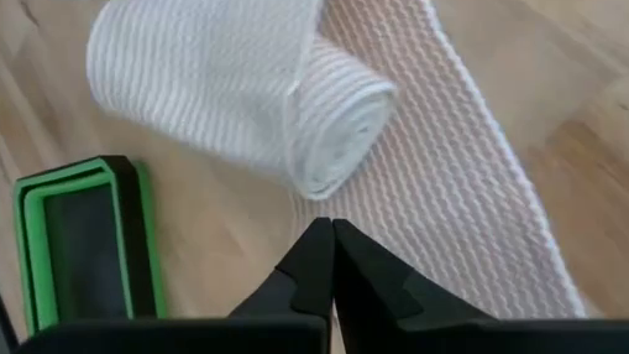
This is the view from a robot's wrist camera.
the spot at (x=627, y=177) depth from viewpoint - 10.2 cm
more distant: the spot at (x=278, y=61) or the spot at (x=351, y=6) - The spot at (x=351, y=6)
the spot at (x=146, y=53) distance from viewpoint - 12.2 cm
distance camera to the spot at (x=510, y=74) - 11.3 cm
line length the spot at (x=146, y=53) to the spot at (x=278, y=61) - 4.4 cm
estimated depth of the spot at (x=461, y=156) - 12.2 cm
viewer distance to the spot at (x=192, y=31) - 11.9 cm
